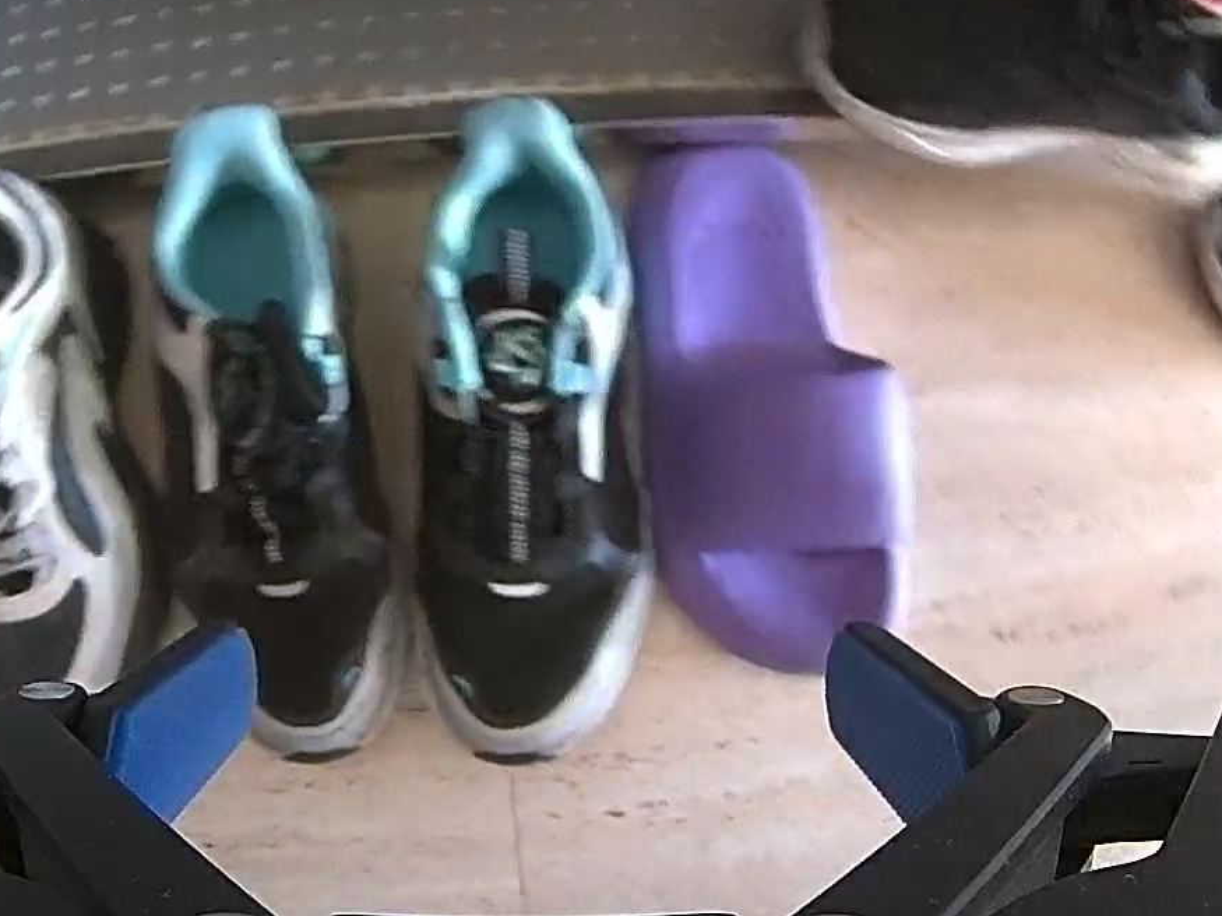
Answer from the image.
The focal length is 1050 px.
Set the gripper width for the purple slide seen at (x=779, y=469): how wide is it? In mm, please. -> About 109 millimeters.
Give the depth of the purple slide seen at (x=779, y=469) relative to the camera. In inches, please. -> About 15.6 inches.
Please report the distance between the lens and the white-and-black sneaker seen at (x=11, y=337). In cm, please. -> About 36.3 centimeters.
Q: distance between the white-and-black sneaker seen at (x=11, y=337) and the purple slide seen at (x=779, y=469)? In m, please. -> About 0.300 meters.
